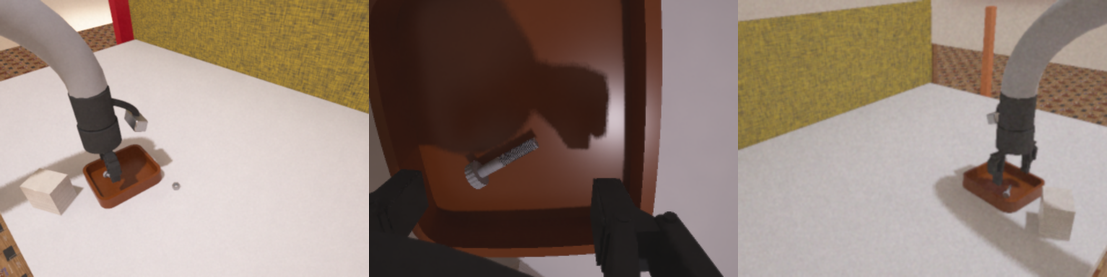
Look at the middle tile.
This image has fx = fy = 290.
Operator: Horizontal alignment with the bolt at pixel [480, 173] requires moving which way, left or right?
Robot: Left
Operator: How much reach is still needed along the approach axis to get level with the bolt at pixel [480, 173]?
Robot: Approximately 2.9 centimetres
